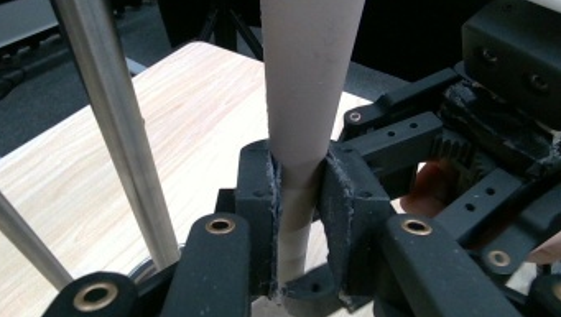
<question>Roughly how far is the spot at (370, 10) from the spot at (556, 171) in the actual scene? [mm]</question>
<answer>1392 mm</answer>
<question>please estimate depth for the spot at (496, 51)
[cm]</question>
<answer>13.6 cm</answer>
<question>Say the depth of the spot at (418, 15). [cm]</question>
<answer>129.0 cm</answer>
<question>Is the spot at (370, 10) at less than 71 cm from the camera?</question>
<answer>no</answer>
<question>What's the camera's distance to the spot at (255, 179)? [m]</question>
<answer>0.084 m</answer>
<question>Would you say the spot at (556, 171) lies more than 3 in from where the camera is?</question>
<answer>yes</answer>
